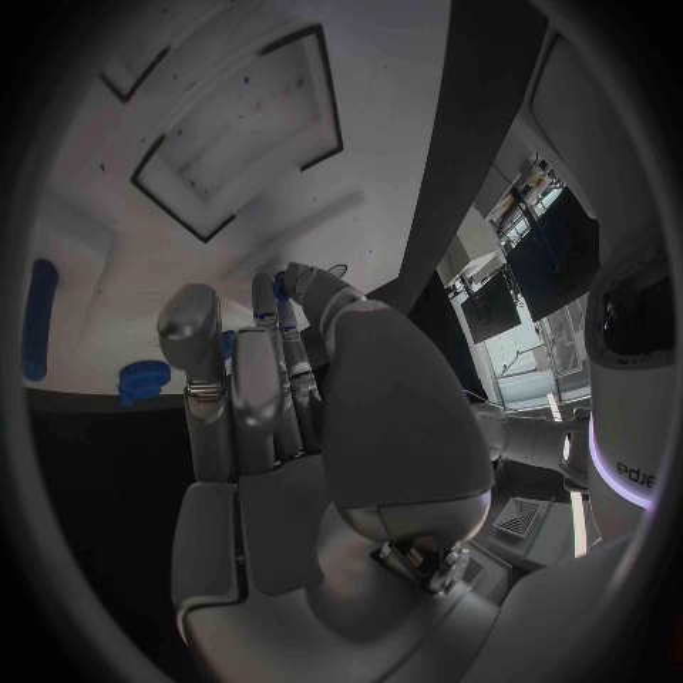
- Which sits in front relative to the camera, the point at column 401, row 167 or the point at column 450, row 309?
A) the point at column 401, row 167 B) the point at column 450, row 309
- A)
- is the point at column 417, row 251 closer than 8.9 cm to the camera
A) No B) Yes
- A)
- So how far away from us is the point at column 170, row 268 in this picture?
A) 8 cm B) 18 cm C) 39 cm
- A)
